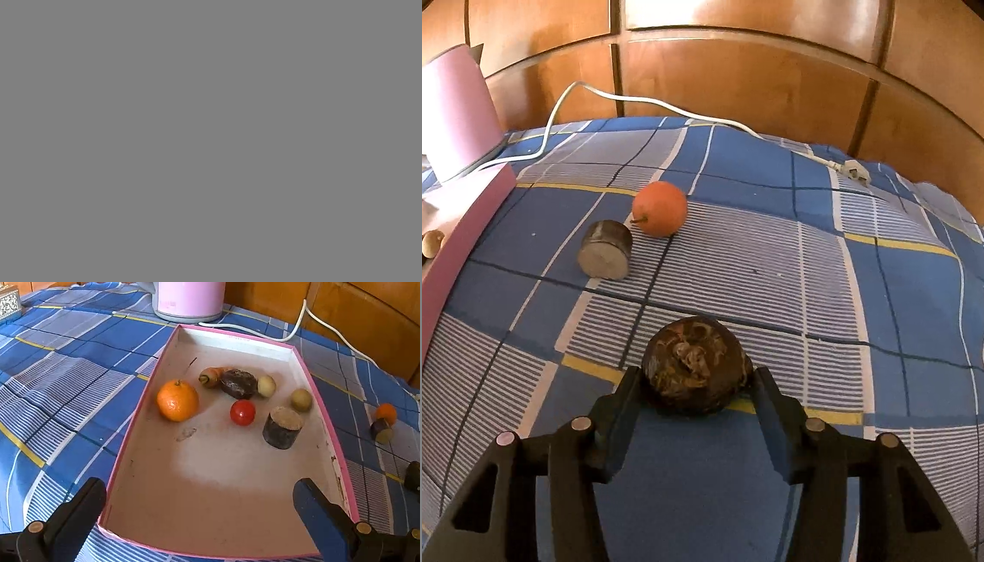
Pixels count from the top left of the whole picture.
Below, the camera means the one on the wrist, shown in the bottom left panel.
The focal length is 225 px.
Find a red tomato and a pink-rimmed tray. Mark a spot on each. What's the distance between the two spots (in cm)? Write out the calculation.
Red tomato: pixel (242, 412), depth ≈ 20.5 cm
Pink-rimmed tray: pixel (328, 424), depth ≈ 19.9 cm
Difference in the image plane ≈ 9.1 cm
Depth difference = 20.5 − 19.9 = 0.6 cm
Straight-line distance = √(difference in the image plane² + depth difference²) = √(9.1² + 0.6²) = 9.1 cm
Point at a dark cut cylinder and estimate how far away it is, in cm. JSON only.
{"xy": [282, 427], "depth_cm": 18.6}
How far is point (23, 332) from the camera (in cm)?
34.7
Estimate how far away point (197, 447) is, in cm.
19.3
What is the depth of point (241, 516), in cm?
15.2
